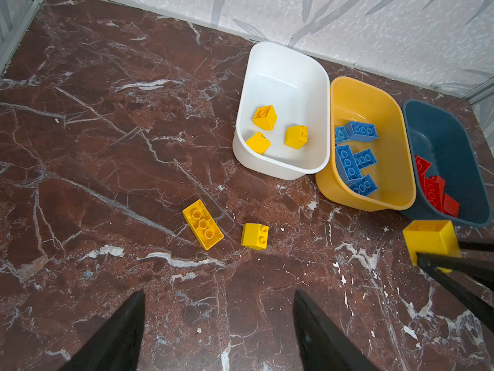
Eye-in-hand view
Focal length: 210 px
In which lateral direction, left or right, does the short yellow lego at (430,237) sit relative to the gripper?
Right.
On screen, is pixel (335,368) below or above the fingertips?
Below.
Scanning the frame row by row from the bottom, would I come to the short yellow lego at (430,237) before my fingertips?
No.
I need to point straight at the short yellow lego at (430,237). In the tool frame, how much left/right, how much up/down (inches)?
8.8 in to the right / 2.2 in down.
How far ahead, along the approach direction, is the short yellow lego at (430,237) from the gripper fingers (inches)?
4.2 in.
